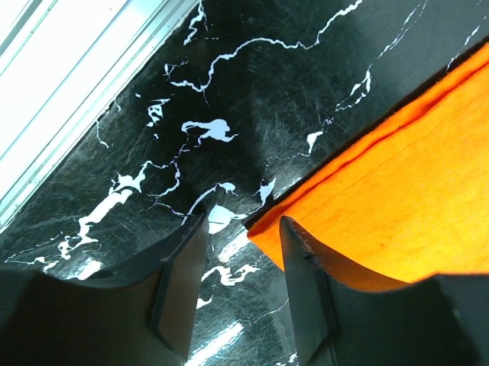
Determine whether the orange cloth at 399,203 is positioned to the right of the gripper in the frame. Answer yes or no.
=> yes
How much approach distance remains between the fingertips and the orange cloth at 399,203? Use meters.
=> 0.024
